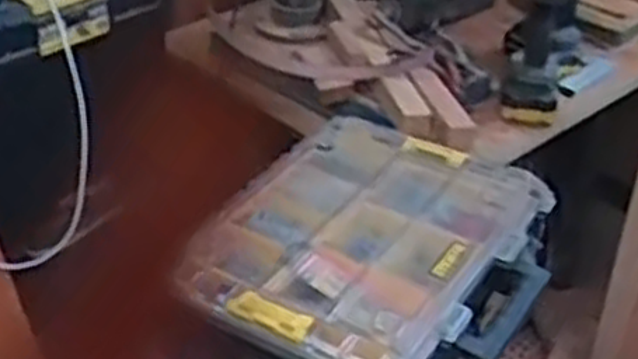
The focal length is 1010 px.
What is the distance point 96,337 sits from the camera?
1.414 meters

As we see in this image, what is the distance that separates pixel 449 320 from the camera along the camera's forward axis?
1.026 m

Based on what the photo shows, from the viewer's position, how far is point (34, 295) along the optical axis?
4.554ft

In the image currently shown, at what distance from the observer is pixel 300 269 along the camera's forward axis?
1.106 metres

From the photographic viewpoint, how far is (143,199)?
1.396 meters

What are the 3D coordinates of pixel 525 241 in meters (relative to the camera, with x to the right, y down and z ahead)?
(0.238, 0.072, 1.176)

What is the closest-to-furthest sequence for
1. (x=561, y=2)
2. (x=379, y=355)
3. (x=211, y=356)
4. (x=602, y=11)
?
(x=379, y=355) < (x=211, y=356) < (x=561, y=2) < (x=602, y=11)

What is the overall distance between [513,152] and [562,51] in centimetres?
16.9

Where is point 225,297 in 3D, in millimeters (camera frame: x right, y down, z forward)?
(-96, 121, 1024)

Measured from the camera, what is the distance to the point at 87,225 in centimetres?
138.9

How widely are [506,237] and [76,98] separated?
1.723 ft

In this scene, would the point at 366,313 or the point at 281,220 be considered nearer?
the point at 366,313

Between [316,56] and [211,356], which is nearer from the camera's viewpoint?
[211,356]

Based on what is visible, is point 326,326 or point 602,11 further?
point 602,11

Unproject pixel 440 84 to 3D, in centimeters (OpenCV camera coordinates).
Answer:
(16.8, -13.1, 140.5)

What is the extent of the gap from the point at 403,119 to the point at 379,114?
5.1 centimetres

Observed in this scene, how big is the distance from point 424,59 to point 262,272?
0.497 meters

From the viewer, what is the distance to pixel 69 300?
1.408 m

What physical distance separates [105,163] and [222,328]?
1.379 feet

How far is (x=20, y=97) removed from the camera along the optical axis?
1.178 m

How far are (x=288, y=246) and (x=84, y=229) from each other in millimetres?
387

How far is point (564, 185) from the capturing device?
1743 millimetres

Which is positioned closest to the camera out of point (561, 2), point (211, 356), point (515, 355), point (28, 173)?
point (211, 356)
